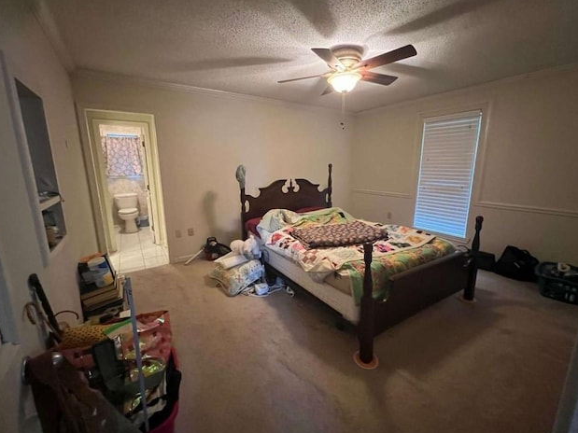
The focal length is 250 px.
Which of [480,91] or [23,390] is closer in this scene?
[23,390]

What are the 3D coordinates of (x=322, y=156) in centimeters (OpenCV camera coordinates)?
(63, -113, 463)

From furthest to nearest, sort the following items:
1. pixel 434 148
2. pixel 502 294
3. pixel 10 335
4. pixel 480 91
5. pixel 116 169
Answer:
pixel 116 169, pixel 434 148, pixel 480 91, pixel 502 294, pixel 10 335

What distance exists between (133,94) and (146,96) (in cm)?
14

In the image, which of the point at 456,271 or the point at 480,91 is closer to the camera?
the point at 456,271

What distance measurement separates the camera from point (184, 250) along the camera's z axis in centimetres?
363

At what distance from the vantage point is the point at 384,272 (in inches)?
74.0

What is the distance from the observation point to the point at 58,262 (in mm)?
1648

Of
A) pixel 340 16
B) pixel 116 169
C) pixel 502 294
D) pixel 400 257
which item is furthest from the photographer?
pixel 116 169

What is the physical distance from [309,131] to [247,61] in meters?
2.08

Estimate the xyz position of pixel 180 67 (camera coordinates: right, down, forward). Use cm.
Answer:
(-115, -159, 262)

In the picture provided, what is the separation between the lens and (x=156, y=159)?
3.36 meters

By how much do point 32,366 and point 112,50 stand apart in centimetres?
253

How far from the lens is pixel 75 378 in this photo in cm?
99

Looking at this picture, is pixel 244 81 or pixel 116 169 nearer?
pixel 244 81

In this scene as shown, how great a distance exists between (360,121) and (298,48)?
294cm

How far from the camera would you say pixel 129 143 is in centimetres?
542

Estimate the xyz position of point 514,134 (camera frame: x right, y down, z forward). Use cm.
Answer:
(276, -100, 301)

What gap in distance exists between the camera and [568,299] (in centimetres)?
245

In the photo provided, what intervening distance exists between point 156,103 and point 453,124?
13.4ft

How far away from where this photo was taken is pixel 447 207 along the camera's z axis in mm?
3729

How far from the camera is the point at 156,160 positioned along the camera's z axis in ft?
11.1

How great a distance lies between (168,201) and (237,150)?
123cm
